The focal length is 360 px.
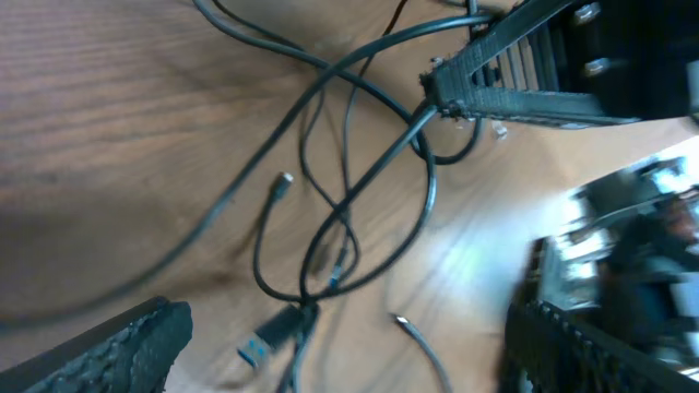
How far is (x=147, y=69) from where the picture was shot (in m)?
0.28

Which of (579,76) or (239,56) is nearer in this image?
(579,76)

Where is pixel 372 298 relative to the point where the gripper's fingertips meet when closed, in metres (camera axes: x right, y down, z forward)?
(0.020, 0.059, 0.229)

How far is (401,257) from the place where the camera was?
14.42 inches

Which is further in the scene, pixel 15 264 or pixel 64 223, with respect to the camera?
pixel 64 223

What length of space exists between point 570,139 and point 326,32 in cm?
67.9

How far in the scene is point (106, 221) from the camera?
0.22m

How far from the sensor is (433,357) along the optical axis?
0.34 m

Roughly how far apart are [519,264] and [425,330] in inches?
9.81

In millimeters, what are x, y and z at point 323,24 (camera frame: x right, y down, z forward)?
(-37, -227, 466)

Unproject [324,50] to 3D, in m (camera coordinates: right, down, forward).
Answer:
(-0.034, -0.183, 0.442)

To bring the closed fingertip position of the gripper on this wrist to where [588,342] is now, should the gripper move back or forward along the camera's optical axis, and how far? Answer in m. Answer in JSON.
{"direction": "back", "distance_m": 0.028}

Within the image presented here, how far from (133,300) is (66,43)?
0.19 metres

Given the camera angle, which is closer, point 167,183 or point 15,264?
point 15,264

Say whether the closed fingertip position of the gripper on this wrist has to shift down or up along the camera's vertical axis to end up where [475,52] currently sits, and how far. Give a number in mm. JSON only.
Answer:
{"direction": "up", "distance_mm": 93}

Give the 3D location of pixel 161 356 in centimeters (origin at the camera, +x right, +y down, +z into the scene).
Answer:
(-4.4, 3.6, 8.0)

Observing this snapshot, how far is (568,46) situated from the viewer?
0.15 m

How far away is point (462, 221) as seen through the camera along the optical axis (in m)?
0.48

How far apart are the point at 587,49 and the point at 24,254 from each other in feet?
0.94

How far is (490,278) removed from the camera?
1.509 ft

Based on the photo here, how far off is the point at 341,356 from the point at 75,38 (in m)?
0.31

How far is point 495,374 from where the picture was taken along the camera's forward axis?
0.39 metres

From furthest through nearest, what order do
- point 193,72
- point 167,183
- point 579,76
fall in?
1. point 193,72
2. point 167,183
3. point 579,76

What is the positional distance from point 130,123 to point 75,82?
42mm

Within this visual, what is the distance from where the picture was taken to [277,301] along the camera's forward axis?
267 millimetres

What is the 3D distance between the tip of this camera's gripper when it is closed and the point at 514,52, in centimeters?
12.9

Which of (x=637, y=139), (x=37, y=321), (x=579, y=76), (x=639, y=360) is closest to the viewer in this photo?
(x=639, y=360)
